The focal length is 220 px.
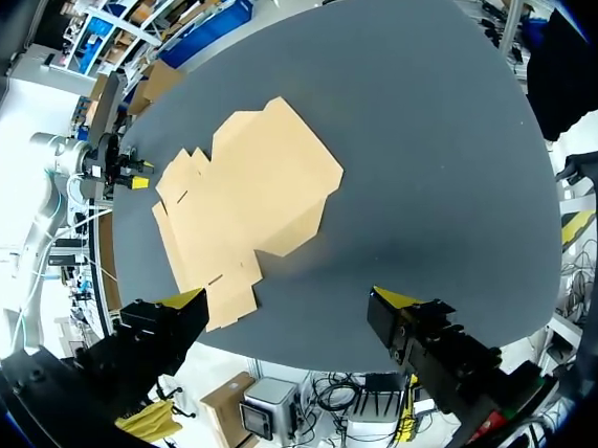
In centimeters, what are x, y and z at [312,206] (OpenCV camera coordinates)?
(1.9, -2.4, 30.4)

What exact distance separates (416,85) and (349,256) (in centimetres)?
27.1

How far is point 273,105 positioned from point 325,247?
0.252 meters

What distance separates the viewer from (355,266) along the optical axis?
0.278 metres

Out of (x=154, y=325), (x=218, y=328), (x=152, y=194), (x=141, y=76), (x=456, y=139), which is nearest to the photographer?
(x=154, y=325)

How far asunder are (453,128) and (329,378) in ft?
3.711

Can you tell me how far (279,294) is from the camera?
320 millimetres

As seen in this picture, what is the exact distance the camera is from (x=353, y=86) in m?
0.283

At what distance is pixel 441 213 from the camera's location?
235 millimetres

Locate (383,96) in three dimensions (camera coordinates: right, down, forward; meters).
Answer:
(0.125, -0.183, 0.265)

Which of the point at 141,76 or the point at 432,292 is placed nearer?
the point at 432,292

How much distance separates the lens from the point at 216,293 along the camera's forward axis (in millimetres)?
373

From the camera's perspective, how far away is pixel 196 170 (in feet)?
1.339

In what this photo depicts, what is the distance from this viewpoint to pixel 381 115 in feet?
0.876

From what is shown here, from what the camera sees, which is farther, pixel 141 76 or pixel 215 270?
pixel 141 76

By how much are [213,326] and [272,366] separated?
0.929 meters

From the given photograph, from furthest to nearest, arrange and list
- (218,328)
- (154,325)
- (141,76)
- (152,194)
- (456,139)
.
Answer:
(141,76), (152,194), (218,328), (456,139), (154,325)

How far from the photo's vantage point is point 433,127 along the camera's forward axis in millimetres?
237

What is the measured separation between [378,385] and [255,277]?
96.1 centimetres

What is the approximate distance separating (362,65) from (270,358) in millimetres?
507

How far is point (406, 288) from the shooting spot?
9.79 inches

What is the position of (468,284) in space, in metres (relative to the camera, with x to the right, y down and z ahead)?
(0.218, 0.079, 0.214)

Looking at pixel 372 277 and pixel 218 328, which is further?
pixel 218 328
